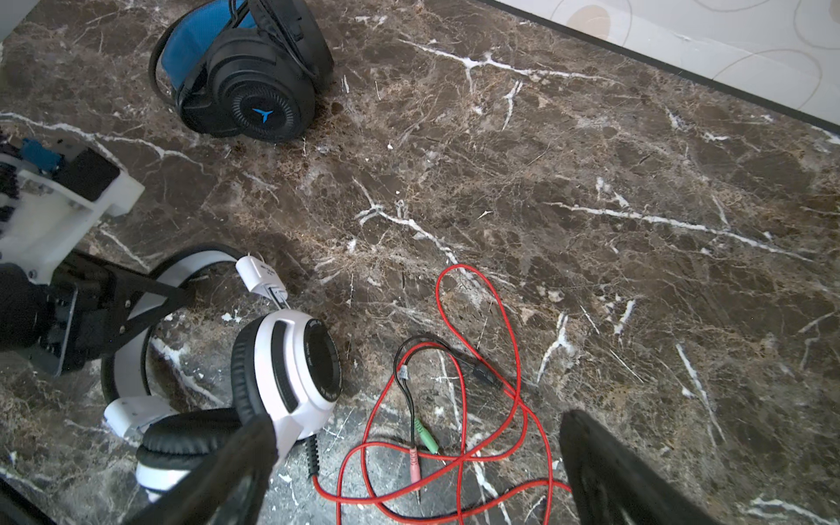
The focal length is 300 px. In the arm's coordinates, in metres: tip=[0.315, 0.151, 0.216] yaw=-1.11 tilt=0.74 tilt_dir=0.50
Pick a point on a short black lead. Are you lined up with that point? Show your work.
Short black lead: pixel (405, 363)
Where the gripper would land, going straight down: (423, 373)
Error right in the picture ≈ -0.017 m
Error up in the picture ≈ 0.009 m
Picture right, in the arm's axes = (cos(yaw), sin(yaw)) = (cos(-1.11), sin(-1.11)) = (0.445, -0.896)
Picture up, in the arm's axes = (-sin(yaw), cos(yaw)) = (0.896, 0.445)
Move = error right * picture right + error up * picture up = -0.017 * (0.445, -0.896) + 0.009 * (0.896, 0.445) = (0.000, 0.019) m
Target = tip + move = (0.315, 0.151) + (0.000, 0.019) = (0.315, 0.170) m
Distance to move = sqrt(0.000^2 + 0.019^2) = 0.019 m
Lined up (within 0.02 m)? 0.019 < 0.02, so yes
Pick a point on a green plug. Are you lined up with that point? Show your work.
Green plug: pixel (425, 438)
Where the gripper would land, going straight down: (423, 373)
Error right in the picture ≈ 0.002 m
Error up in the picture ≈ -0.052 m
Picture right, in the arm's axes = (cos(yaw), sin(yaw)) = (cos(-1.11), sin(-1.11)) = (0.445, -0.896)
Picture up, in the arm's axes = (-sin(yaw), cos(yaw)) = (0.896, 0.445)
Move = error right * picture right + error up * picture up = 0.002 * (0.445, -0.896) + (-0.052) * (0.896, 0.445) = (-0.046, -0.025) m
Target = tip + move = (0.315, 0.151) + (-0.046, -0.025) = (0.269, 0.126) m
Distance to move = sqrt((-0.046)^2 + (-0.025)^2) = 0.052 m
Lined up (within 0.02 m)? 0.052 >= 0.02, so no
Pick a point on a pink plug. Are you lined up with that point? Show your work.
Pink plug: pixel (414, 466)
Where the gripper would land, going straight down: (423, 373)
Error right in the picture ≈ -0.009 m
Error up in the picture ≈ -0.074 m
Picture right, in the arm's axes = (cos(yaw), sin(yaw)) = (cos(-1.11), sin(-1.11)) = (0.445, -0.896)
Picture up, in the arm's axes = (-sin(yaw), cos(yaw)) = (0.896, 0.445)
Move = error right * picture right + error up * picture up = -0.009 * (0.445, -0.896) + (-0.074) * (0.896, 0.445) = (-0.070, -0.025) m
Target = tip + move = (0.315, 0.151) + (-0.070, -0.025) = (0.245, 0.126) m
Distance to move = sqrt((-0.070)^2 + (-0.025)^2) = 0.074 m
Lined up (within 0.02 m)? 0.074 >= 0.02, so no
